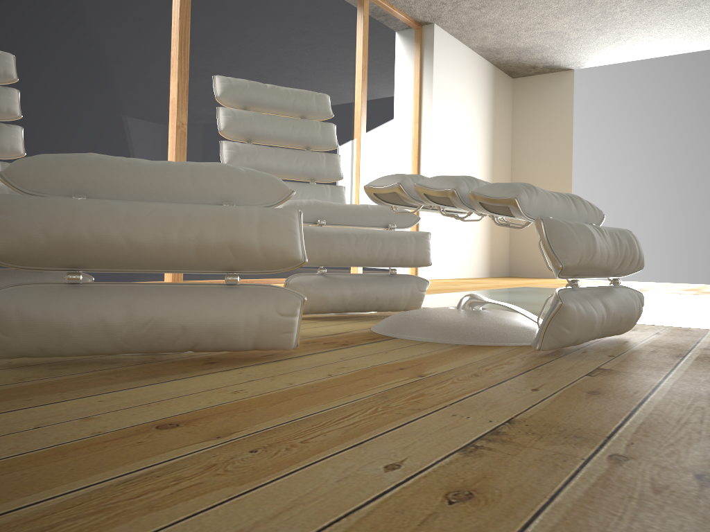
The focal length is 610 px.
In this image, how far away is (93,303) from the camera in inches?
42.5

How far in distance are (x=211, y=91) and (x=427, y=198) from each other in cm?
261

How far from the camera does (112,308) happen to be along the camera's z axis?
1.09 m

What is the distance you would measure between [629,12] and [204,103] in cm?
400

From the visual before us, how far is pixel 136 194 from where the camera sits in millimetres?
1214

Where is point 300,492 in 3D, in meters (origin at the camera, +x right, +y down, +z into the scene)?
(-0.05, 0.21, 0.53)

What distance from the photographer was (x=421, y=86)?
5.93 metres

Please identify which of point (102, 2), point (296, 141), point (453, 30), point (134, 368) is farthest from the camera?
point (453, 30)

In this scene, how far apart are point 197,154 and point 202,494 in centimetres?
337

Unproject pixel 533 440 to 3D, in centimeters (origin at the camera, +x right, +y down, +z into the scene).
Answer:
(21, 22, 71)

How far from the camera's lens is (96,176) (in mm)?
1189

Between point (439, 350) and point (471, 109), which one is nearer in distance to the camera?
point (439, 350)

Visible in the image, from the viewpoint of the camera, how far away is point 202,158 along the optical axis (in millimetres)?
3724

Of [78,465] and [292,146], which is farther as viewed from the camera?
[292,146]

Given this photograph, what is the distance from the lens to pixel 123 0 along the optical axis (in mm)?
3269

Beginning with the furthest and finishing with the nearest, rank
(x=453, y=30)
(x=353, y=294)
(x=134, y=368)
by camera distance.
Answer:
(x=453, y=30) → (x=353, y=294) → (x=134, y=368)

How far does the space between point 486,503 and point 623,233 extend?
4.03ft

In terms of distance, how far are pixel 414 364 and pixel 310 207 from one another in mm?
959

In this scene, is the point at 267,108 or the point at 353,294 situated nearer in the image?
the point at 353,294

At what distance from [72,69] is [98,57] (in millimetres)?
172

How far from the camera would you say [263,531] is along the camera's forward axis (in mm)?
458

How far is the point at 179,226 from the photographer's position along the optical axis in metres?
1.13

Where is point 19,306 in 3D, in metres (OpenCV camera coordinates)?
(-0.57, 0.10, 1.04)
